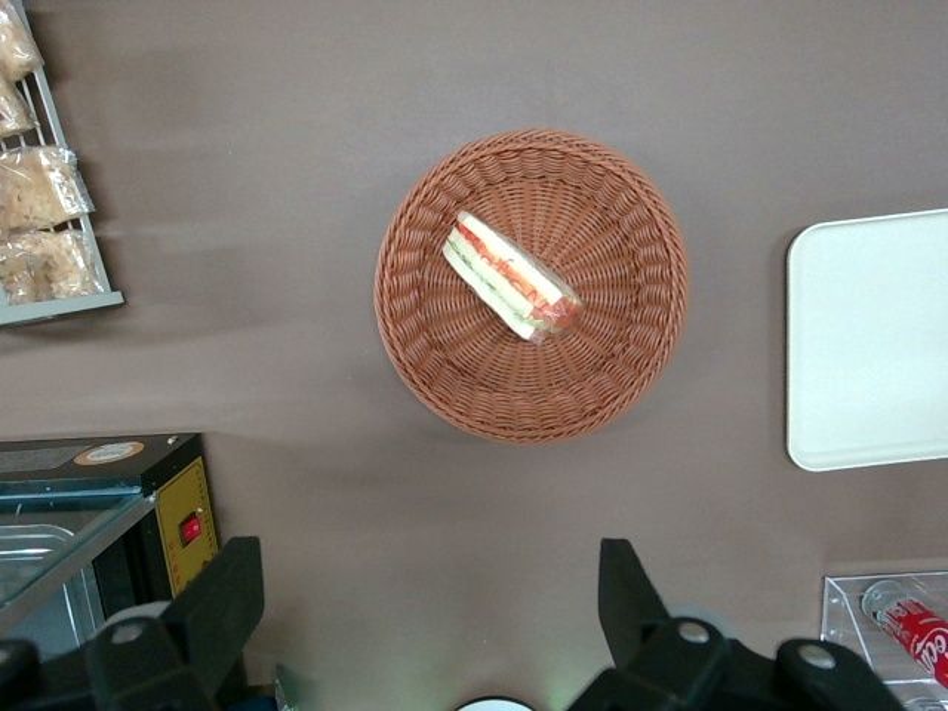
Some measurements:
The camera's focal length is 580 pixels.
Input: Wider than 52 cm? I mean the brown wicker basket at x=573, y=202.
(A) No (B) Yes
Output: A
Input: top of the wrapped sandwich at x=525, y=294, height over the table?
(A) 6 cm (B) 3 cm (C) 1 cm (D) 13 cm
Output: D
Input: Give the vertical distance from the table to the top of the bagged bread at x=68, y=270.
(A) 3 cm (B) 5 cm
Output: B
